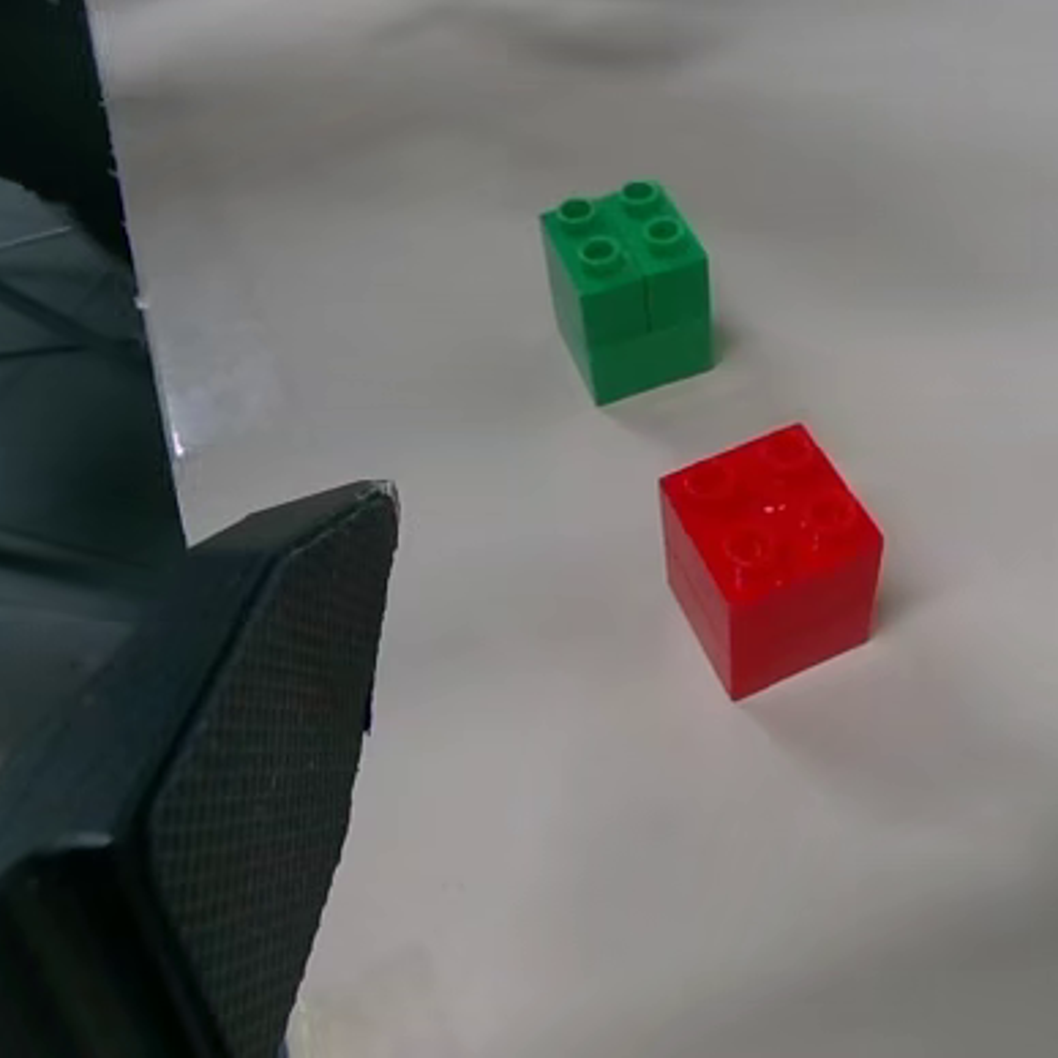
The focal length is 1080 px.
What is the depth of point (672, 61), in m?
0.349
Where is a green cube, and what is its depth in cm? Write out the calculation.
Pixel: (623, 290)
Edges: (609, 196), (656, 386)
Span in the image = sqrt((656 - 609)^2 + (386 - 196)^2) = 196 px
Real span ≈ 4.6 cm
Depth = focal length * real span / span in the image = 1080 * 4.6 / 196 = 25.3 cm
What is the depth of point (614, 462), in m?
0.244
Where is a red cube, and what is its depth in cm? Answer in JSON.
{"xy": [770, 557], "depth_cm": 18.3}
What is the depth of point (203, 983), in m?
0.061
